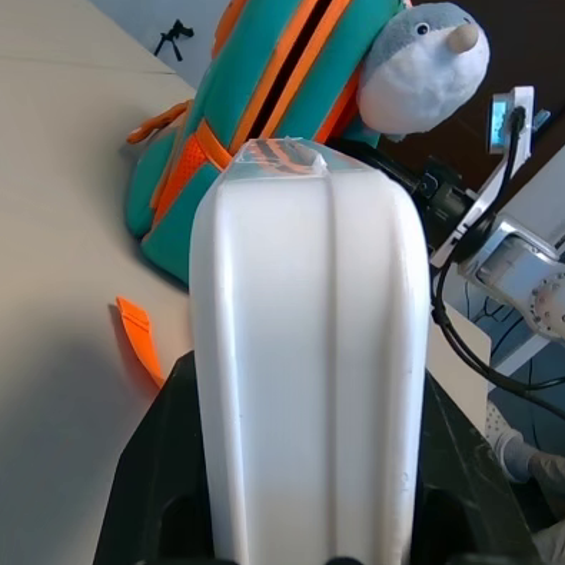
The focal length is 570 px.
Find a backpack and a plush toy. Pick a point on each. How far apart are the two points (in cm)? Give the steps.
Backpack: at (282, 79), depth ≈ 35.0 cm
Plush toy: at (425, 65), depth ≈ 32.6 cm
Offset in the image plane ≈ 8.2 cm
Depth offset = 35.0 − 32.6 = 2.4 cm
Distance = √(offset in the image plane² + depth offset²) = √(8.2² + 2.4²) = 8.5 cm
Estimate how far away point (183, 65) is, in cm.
249.6
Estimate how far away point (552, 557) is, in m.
1.41
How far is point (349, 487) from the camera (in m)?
0.07
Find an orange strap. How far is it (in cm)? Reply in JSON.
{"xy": [135, 319], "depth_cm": 34.7}
